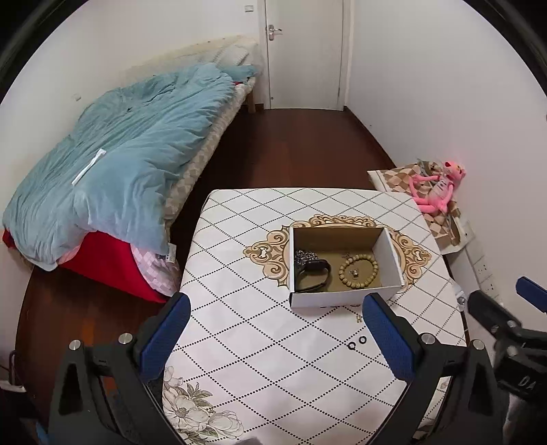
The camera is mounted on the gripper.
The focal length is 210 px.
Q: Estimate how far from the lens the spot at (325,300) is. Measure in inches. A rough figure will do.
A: 12 in
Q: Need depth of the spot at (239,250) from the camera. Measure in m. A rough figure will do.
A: 0.41 m
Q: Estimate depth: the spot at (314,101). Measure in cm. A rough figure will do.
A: 203 cm
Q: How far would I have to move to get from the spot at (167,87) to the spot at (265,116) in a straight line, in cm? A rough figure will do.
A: 107 cm
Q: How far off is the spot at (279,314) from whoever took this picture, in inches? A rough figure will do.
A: 13 in
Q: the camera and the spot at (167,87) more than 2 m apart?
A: no
